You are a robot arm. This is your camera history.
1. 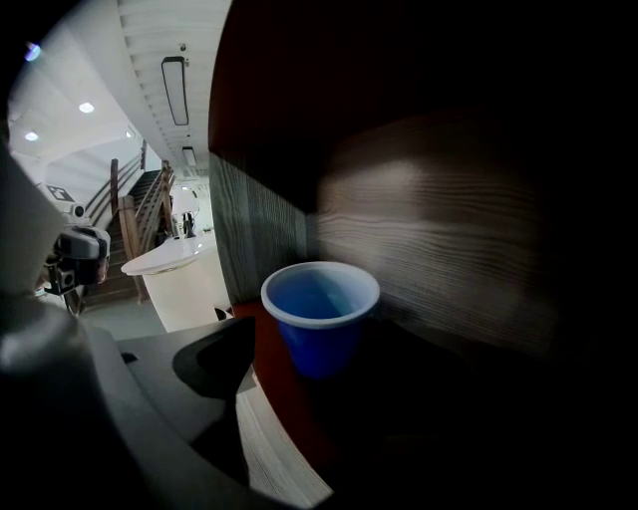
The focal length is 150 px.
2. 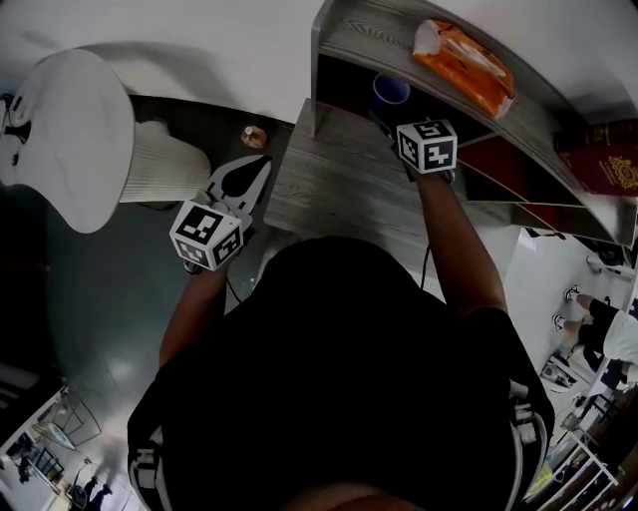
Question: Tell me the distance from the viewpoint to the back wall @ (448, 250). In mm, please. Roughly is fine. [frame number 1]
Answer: The distance between the camera and the back wall @ (448, 250) comes out to 87 mm.

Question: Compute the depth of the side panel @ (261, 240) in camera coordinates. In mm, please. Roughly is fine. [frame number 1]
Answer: The z-distance from the camera to the side panel @ (261, 240) is 197 mm.

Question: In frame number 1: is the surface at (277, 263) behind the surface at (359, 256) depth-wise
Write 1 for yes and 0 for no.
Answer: 1

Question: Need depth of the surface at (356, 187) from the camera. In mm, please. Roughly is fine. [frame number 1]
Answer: Relative to the camera, the surface at (356, 187) sits at a depth of 144 mm.

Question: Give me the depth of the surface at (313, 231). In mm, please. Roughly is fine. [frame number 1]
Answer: The photo places the surface at (313, 231) at a depth of 221 mm.

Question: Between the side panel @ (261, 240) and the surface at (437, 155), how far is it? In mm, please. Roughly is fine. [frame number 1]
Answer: The direct distance between the surface at (437, 155) and the side panel @ (261, 240) works out to 209 mm.

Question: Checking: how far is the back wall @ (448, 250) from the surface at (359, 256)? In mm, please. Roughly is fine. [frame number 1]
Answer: The vector from the back wall @ (448, 250) to the surface at (359, 256) has a length of 86 mm.

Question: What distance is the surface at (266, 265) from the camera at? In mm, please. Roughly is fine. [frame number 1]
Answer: From the lens, the surface at (266, 265) is about 209 mm away.

